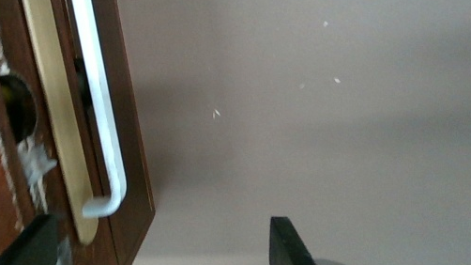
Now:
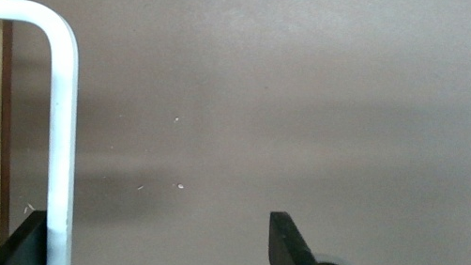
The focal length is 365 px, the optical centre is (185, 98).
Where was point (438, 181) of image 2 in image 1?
out of view
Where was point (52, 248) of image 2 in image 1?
moved
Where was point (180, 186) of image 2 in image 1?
[336, 77]
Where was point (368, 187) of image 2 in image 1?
out of view
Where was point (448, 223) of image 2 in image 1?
out of view
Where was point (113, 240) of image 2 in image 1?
[284, 128]
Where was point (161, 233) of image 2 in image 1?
[325, 119]
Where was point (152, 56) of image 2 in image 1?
out of view
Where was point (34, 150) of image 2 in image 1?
[214, 66]
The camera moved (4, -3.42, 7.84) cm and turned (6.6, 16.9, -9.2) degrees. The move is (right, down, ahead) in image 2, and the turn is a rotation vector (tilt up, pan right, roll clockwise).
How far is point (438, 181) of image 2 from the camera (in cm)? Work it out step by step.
Match in image 1: out of view, so can't triangulate
Depth ≈ 31.2 cm
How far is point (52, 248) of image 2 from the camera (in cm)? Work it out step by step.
Match in image 1: it moved, so can't triangulate
Depth ≈ 13.4 cm
